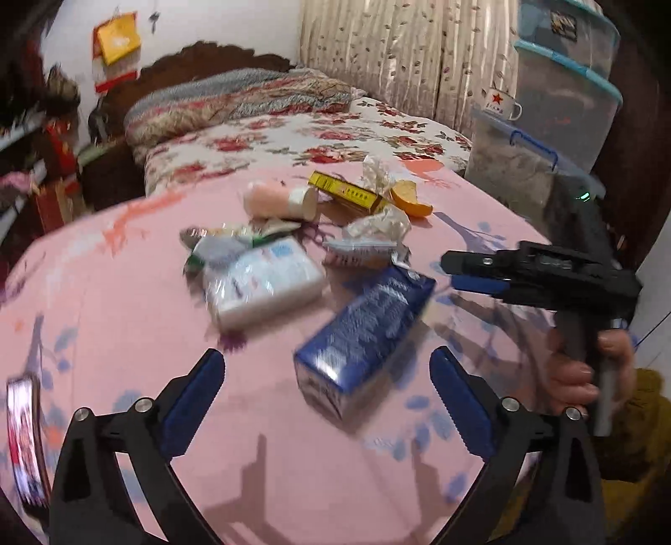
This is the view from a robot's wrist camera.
Q1. What's the depth to the spot at pixel [453, 402] (centimeters)? Return JSON.
A1. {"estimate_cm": 8.5}

Q2. closer to camera: the floral bedspread near [302, 142] or the spot at pixel [399, 247]? Return JSON.
A2. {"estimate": "spot at pixel [399, 247]"}

Q3. the depth at the spot at pixel [170, 348] (centimeters)? Return JSON.
A3. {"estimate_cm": 18.9}

Q4. Check which of the spot at pixel [197, 415] and the spot at pixel [158, 131] is farther from the camera. Return JSON.
A4. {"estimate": "spot at pixel [158, 131]"}

Q5. In this picture, how far from the camera is the spot at pixel [170, 137] (centimeters)? Return JSON.
A5. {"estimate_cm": 94.2}

Q6. Compute the depth of the spot at pixel [380, 123] in camera coordinates. I need it in centimeters. Return JSON.
A6. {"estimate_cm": 118.9}

